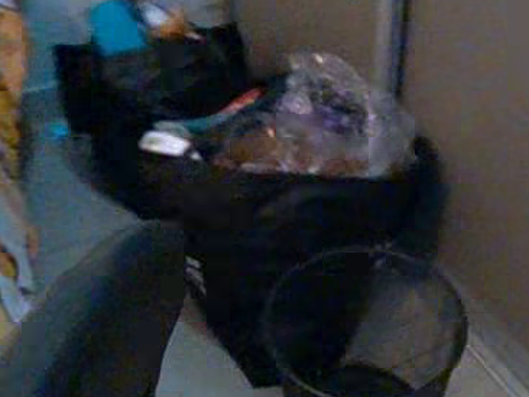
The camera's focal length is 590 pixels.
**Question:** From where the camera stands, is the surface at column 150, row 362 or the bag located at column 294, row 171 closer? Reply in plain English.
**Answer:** The surface at column 150, row 362 is closest.

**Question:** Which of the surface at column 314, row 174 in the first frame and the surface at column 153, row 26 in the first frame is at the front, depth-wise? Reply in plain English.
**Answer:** The surface at column 314, row 174 in the first frame is closer.

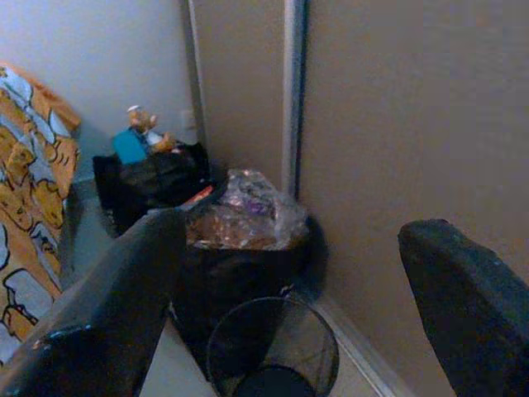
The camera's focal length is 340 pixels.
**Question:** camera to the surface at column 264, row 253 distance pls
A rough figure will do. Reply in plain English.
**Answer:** That's 76 centimeters.

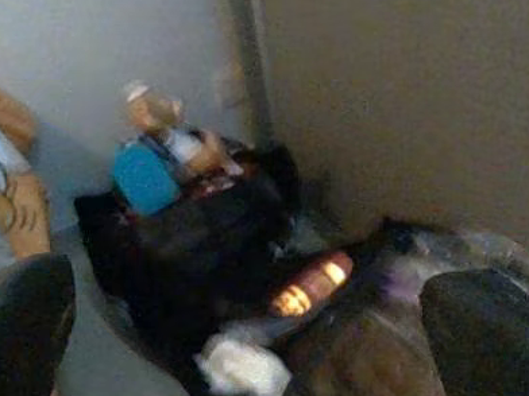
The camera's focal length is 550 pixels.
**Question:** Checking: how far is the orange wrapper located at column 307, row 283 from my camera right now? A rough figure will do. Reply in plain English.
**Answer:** It's about 78 centimeters away.

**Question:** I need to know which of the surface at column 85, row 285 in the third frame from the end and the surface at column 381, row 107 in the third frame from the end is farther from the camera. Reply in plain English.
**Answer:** The surface at column 381, row 107 in the third frame from the end is the more distant one.

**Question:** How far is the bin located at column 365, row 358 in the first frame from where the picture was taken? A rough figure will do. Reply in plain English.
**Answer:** The camera is 91 centimeters from the bin located at column 365, row 358 in the first frame.

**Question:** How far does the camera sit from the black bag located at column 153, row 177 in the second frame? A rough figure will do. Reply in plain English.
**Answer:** It's about 108 centimeters away.

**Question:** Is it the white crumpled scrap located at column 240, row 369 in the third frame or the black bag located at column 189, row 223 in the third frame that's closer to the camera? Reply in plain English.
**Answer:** Looks like the white crumpled scrap.

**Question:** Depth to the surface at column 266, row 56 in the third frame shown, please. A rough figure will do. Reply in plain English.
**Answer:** The camera is 109 centimeters from the surface at column 266, row 56 in the third frame shown.

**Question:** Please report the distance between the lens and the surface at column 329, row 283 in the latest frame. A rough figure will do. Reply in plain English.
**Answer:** Close to 75 centimeters.

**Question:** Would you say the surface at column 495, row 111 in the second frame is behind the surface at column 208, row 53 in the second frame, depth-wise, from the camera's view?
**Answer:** No

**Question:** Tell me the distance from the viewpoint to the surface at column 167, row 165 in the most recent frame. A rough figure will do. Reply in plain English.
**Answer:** 94 centimeters from the camera.

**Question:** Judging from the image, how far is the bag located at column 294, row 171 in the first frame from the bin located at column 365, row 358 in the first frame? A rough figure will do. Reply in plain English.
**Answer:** Best guess: 32 centimeters.

